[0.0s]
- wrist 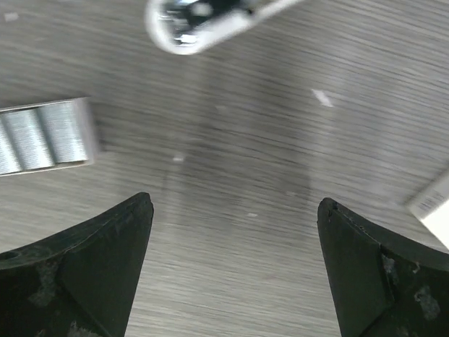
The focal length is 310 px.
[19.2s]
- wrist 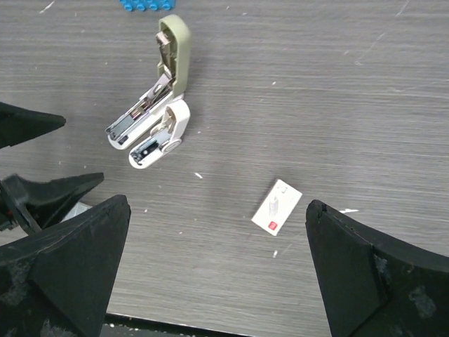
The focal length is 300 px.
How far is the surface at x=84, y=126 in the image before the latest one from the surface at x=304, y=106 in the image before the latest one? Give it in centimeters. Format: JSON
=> {"answer_cm": 11}
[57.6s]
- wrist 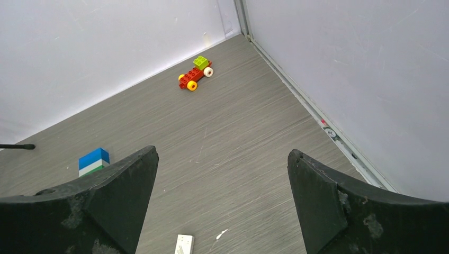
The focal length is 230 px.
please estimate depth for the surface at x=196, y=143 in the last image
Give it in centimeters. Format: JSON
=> {"answer_cm": 56}
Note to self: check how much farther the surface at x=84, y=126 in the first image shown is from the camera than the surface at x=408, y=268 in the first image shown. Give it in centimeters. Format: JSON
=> {"answer_cm": 8}
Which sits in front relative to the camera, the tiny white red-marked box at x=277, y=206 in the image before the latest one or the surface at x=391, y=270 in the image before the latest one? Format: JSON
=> {"answer": "surface at x=391, y=270 in the image before the latest one"}
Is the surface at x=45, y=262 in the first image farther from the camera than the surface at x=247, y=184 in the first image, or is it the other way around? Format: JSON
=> {"answer": "surface at x=247, y=184 in the first image"}
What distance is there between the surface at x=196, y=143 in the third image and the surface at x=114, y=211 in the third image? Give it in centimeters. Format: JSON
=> {"answer_cm": 47}
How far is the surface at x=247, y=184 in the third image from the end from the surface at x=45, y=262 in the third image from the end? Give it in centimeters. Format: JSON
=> {"answer_cm": 11}
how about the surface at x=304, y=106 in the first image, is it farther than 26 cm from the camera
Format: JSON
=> {"answer": false}
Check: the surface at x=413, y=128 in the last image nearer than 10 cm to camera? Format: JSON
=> {"answer": false}
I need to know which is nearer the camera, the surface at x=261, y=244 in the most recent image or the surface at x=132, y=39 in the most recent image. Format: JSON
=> {"answer": "surface at x=261, y=244 in the most recent image"}
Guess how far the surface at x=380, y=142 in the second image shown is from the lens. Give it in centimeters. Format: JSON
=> {"answer_cm": 33}
